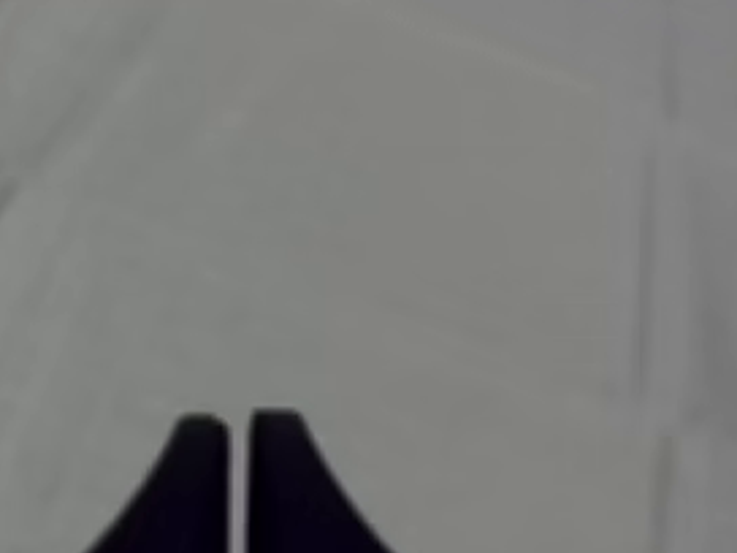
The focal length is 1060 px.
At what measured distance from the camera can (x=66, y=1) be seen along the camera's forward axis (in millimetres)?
419

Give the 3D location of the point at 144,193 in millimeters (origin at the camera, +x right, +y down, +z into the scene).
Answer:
(-77, -29, 360)

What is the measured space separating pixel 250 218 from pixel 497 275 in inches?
3.56

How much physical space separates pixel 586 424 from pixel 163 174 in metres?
0.170

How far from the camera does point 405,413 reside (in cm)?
32.9

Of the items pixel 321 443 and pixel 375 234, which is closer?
pixel 321 443

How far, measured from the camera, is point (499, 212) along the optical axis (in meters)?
0.400

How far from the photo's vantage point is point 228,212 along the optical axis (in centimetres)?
36.4

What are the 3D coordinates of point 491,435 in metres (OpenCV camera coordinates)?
(0.039, 0.050, 0.332)

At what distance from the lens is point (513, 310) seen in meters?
0.370

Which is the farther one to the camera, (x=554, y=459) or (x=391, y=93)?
(x=391, y=93)

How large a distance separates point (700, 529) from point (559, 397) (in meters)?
0.066

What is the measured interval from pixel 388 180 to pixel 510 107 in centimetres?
8.3

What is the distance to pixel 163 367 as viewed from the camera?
31.6 centimetres

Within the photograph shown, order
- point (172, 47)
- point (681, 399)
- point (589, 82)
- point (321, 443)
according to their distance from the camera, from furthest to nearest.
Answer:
point (589, 82), point (172, 47), point (681, 399), point (321, 443)

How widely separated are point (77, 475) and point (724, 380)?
23.4 cm

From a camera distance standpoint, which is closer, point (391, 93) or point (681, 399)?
point (681, 399)

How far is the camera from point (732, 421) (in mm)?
363

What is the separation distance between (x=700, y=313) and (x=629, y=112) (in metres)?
0.116

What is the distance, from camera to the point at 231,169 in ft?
1.244

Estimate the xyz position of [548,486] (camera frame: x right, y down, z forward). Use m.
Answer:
(0.057, 0.066, 0.324)

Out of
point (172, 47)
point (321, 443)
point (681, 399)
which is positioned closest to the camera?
point (321, 443)

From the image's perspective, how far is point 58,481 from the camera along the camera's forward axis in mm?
280
